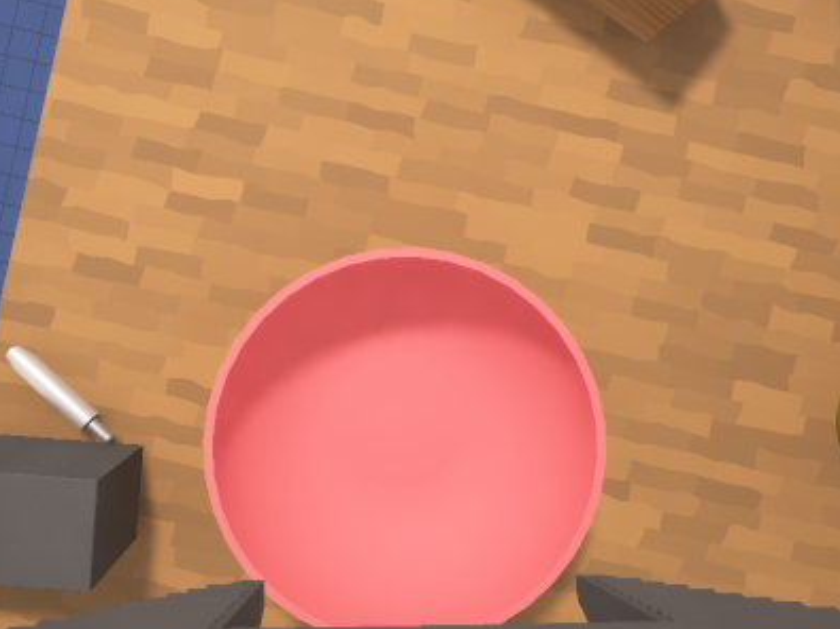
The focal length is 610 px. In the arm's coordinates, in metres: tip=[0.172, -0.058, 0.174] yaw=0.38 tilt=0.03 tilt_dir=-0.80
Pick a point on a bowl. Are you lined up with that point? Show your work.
Bowl: at (405, 443)
Going straight down, the gripper lands at: (392, 444)
Error right in the picture ≈ 0.004 m
Error up in the picture ≈ 0.000 m
Picture right, in the arm's axes = (cos(yaw), sin(yaw)) = (cos(0.38), sin(0.38)) = (0.929, 0.371)
Picture up, in the arm's axes = (-sin(yaw), cos(yaw)) = (-0.371, 0.929)
Move = error right * picture right + error up * picture up = 0.004 * (0.929, 0.371) + 0.000 * (-0.371, 0.929) = (0.004, 0.001) m
Target = tip + move = (0.172, -0.058) + (0.004, 0.001) = (0.176, -0.057) m
Distance to move = sqrt(0.004^2 + 0.001^2) = 0.004 m
Lined up (within 0.02 m)? 0.004 < 0.02, so yes
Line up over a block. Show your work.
Block: at (20, 513)
Going straight down, the gripper lands at: (392, 444)
Error right in the picture ≈ -0.127 m
Error up in the picture ≈ -0.010 m
Picture right, in the arm's axes = (cos(yaw), sin(yaw)) = (cos(0.38), sin(0.38)) = (0.929, 0.371)
Picture up, in the arm's axes = (-sin(yaw), cos(yaw)) = (-0.371, 0.929)
Move = error right * picture right + error up * picture up = -0.127 * (0.929, 0.371) + (-0.010) * (-0.371, 0.929) = (-0.114, -0.056) m
Target = tip + move = (0.172, -0.058) + (-0.114, -0.056) = (0.058, -0.114) m
Distance to move = sqrt((-0.114)^2 + (-0.056)^2) = 0.127 m
Already lined up (within 0.02 m)? 0.127 >= 0.02, so no
